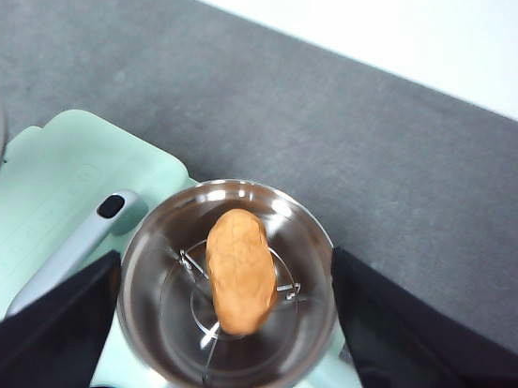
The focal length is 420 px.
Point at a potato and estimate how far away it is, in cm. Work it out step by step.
Location: (241, 270)
Endpoints: (230, 210), (253, 332)
Span in pixels = √((253 − 230)² + (332 − 210)²) = 124 px
Physical span ≈ 8.8 cm
Distance from the camera = focal length × physical span / span in pixels = 420 × 8.8 / 124 = 29.8 cm
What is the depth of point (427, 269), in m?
0.438
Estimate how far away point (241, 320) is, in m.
0.288
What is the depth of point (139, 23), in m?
0.663
